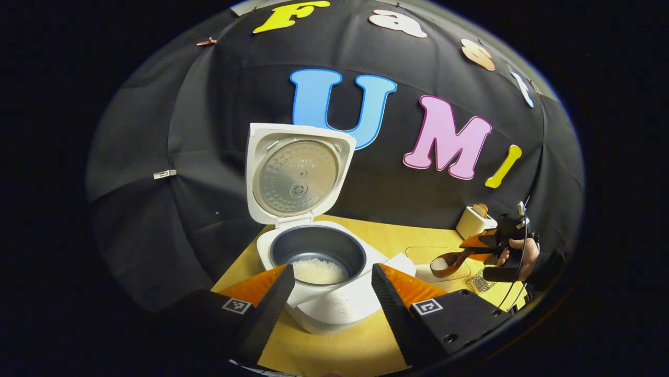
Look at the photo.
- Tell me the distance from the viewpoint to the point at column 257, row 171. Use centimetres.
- 26.8 cm
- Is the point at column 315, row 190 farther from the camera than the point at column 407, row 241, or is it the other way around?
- the point at column 407, row 241
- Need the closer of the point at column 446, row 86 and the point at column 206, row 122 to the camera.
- the point at column 446, row 86
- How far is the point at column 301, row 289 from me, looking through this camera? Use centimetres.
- 21.7 cm
